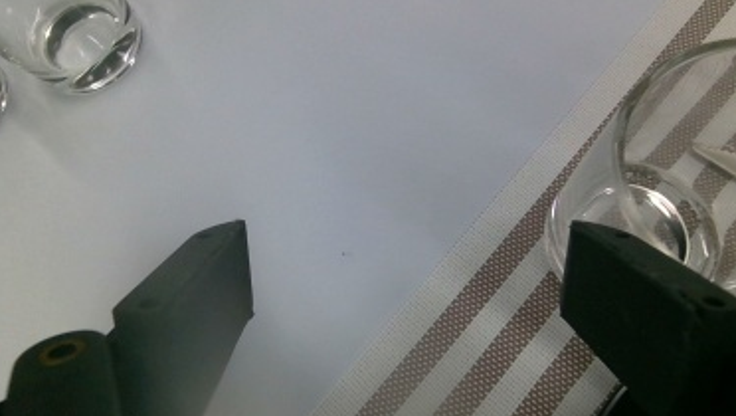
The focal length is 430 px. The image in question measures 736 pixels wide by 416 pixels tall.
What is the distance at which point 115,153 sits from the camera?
22.8cm

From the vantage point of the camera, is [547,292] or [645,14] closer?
[547,292]

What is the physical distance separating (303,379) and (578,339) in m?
0.117

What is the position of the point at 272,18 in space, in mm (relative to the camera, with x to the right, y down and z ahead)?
(-53, -105, 241)

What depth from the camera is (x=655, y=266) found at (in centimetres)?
7.3

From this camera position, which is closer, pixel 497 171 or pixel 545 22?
pixel 497 171

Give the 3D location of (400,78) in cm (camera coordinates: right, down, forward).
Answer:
(1.7, -6.6, 22.1)

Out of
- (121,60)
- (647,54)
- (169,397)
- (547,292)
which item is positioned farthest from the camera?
(121,60)

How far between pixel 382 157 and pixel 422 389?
10.6cm

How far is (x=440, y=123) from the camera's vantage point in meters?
0.211

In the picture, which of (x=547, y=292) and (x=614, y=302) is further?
(x=547, y=292)

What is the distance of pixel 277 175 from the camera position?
21.3cm

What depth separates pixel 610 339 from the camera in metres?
0.079

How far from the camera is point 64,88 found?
24.1 centimetres

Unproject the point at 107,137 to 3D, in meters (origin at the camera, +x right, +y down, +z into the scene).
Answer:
(-0.140, -0.038, 0.232)

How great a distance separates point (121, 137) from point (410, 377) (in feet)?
0.631

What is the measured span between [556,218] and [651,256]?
0.389ft

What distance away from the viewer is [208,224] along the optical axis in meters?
0.210

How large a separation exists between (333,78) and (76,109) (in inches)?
5.74

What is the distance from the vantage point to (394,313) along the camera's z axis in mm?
187

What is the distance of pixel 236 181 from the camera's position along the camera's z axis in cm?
21.5

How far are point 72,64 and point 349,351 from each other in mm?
223

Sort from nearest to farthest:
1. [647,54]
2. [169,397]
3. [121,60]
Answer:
[169,397], [647,54], [121,60]
